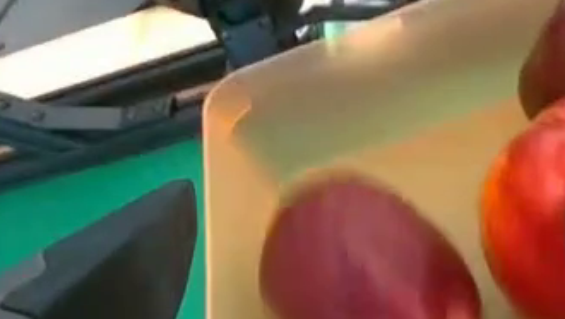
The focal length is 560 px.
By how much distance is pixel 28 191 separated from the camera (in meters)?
0.376

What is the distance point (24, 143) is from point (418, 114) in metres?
0.237

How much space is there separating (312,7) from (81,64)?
224mm

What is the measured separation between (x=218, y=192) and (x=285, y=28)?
119 mm

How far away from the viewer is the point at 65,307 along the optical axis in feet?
0.222

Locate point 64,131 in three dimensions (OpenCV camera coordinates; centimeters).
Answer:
(-13.0, -1.8, 34.7)

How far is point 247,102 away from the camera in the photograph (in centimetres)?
25.5

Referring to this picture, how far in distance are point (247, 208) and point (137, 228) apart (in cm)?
15.1

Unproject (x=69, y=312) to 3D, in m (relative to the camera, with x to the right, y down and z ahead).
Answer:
(-0.024, 0.017, 0.068)

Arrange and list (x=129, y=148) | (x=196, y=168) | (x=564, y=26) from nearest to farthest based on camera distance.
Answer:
(x=564, y=26)
(x=196, y=168)
(x=129, y=148)

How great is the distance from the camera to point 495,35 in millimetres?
254

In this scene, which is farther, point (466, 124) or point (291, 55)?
point (466, 124)

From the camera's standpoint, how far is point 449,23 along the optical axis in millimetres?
249

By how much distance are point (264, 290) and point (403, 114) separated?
12.6 cm

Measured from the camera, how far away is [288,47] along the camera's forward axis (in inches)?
11.84

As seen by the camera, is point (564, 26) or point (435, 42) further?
point (435, 42)

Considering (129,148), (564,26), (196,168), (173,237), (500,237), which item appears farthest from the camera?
(129,148)

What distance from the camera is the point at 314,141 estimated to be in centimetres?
27.4

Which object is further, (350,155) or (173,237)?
(350,155)

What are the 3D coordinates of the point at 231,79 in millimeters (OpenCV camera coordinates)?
(-22, -36, 248)

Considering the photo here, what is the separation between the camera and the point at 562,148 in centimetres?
14.1

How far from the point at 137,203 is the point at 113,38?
0.403 metres

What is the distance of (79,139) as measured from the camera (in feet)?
1.158
